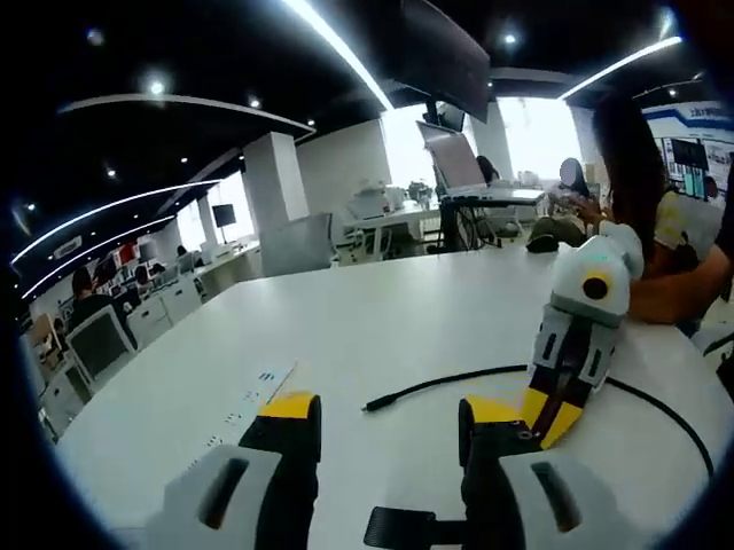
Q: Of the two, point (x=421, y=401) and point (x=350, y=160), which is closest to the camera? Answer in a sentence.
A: Point (x=421, y=401) is closest.
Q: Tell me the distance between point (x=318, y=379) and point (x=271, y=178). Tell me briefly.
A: 373.9 centimetres
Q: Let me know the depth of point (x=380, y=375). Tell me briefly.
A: 26.7 centimetres or so.
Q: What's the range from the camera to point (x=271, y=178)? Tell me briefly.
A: Somewhere near 314.7 centimetres.
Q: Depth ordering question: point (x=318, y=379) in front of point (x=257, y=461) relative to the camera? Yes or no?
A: no
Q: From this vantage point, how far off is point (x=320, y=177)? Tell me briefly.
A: Looks like 422.1 centimetres.
